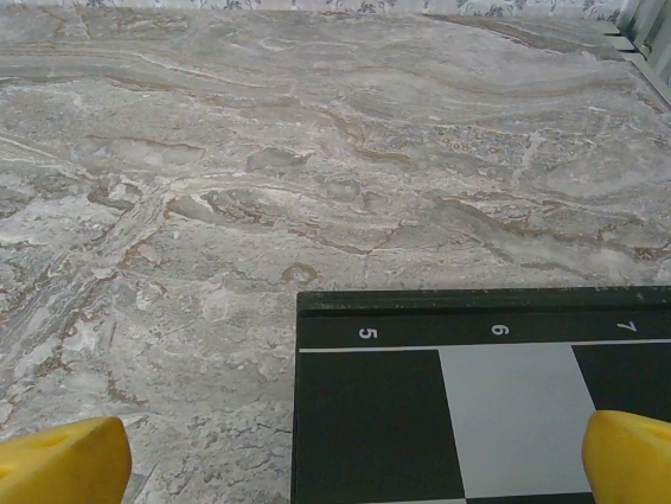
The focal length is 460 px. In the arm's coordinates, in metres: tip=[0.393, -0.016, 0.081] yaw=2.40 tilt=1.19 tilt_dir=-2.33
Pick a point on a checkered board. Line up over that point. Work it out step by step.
Checkered board: at (447, 404)
Going straight down, the gripper lands at: (353, 475)
Error right in the picture ≈ 0.025 m
Error up in the picture ≈ 0.019 m
Picture right, in the arm's axes = (cos(yaw), sin(yaw)) = (cos(2.40), sin(2.40)) = (-0.737, 0.675)
Picture up, in the arm's axes = (-sin(yaw), cos(yaw)) = (-0.675, -0.737)
Move = error right × picture right + error up × picture up = 0.025 × (-0.737, 0.675) + 0.019 × (-0.675, -0.737) = (-0.031, 0.003) m
Target = tip + move = (0.393, -0.016) + (-0.031, 0.003) = (0.362, -0.013) m
Length of the move = √((-0.031)² + 0.003²) = 0.031 m
Lined up already (within 0.02 m)? 0.031 ≥ 0.02, so no
